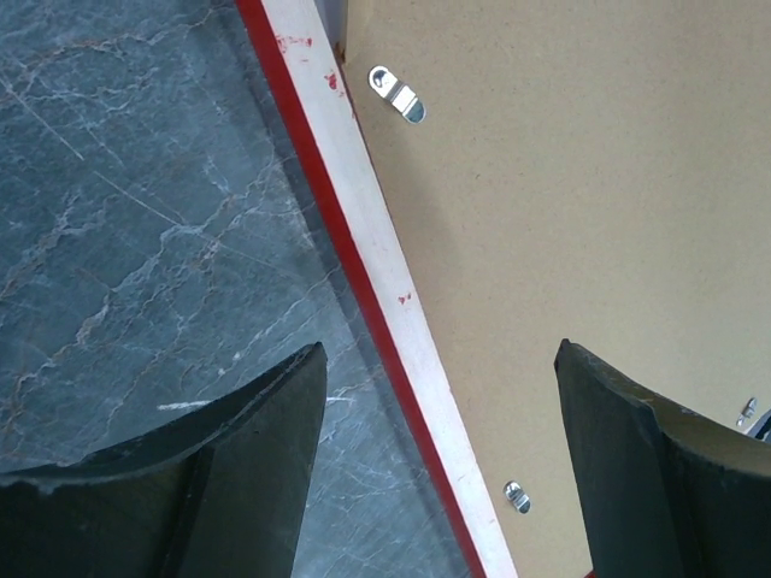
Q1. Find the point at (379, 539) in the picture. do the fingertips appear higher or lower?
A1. In the picture, the fingertips appear higher than the point at (379, 539).

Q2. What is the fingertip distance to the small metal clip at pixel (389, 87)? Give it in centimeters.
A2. The small metal clip at pixel (389, 87) is 9 cm away.

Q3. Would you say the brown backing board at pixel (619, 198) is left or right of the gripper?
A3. Right.

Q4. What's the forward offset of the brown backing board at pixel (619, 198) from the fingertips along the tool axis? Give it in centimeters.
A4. The brown backing board at pixel (619, 198) is 11 cm ahead.

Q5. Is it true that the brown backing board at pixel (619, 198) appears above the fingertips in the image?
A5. Yes.

